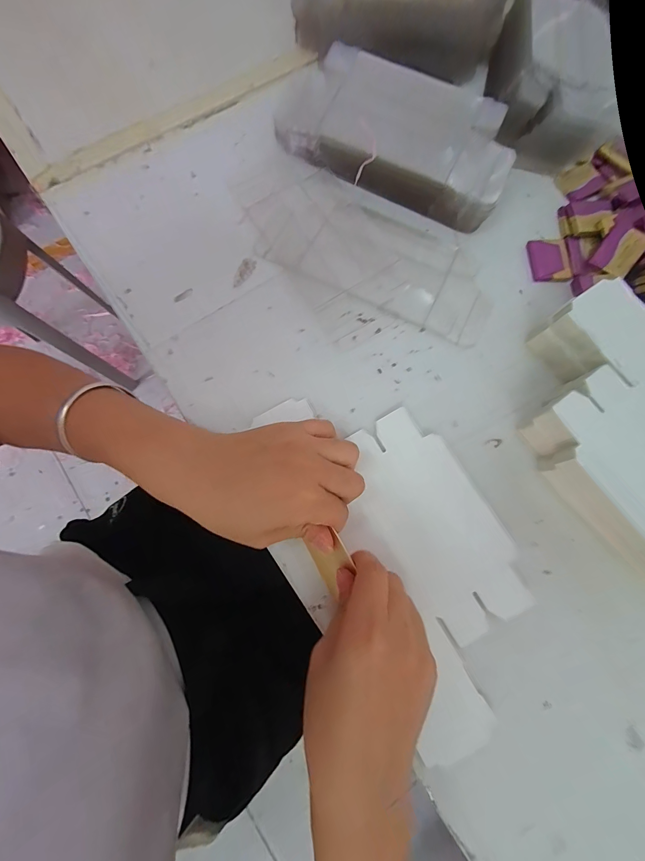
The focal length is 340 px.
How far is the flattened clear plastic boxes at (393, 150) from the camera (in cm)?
29.3
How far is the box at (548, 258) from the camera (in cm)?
29.4
